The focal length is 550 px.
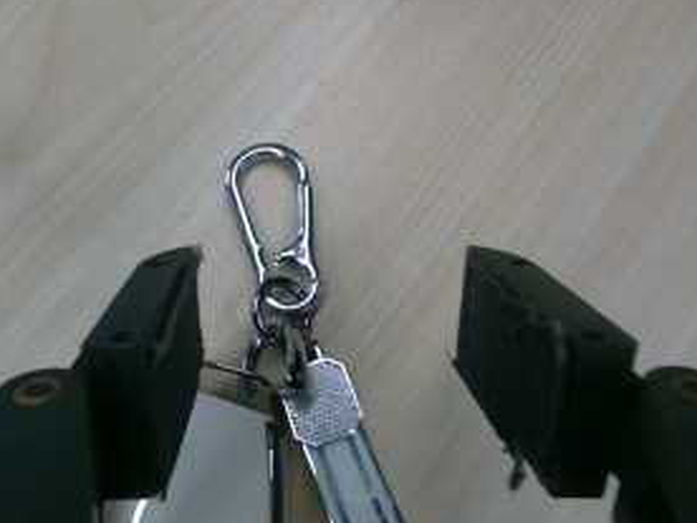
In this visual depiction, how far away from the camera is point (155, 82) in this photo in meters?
0.149

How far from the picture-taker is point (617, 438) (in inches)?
2.95

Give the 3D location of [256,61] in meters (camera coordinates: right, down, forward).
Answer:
(-0.027, -0.057, 0.154)

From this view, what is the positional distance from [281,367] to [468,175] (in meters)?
0.072

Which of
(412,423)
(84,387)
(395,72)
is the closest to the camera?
(84,387)

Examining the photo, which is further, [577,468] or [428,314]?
[428,314]

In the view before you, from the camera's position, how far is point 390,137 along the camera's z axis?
0.153 m

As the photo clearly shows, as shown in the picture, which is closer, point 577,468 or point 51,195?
point 577,468

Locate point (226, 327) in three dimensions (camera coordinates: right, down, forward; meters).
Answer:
(-0.031, 0.017, 0.137)

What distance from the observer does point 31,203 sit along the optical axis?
13.8cm

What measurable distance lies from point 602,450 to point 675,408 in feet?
0.042

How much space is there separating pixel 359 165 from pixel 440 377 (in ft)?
0.194

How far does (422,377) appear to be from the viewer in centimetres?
14.0

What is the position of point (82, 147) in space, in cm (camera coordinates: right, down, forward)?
(-7.3, -3.1, 14.3)

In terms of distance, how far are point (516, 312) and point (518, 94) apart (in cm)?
9.7

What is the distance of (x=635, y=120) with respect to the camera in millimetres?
161

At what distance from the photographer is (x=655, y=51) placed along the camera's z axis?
6.58 inches

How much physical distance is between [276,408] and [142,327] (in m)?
0.063

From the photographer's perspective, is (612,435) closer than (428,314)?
Yes

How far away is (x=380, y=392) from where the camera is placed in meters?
0.138

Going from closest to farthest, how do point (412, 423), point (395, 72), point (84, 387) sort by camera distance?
point (84, 387) < point (412, 423) < point (395, 72)

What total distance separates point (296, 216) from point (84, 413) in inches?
3.56

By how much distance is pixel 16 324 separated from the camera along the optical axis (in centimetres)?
13.1
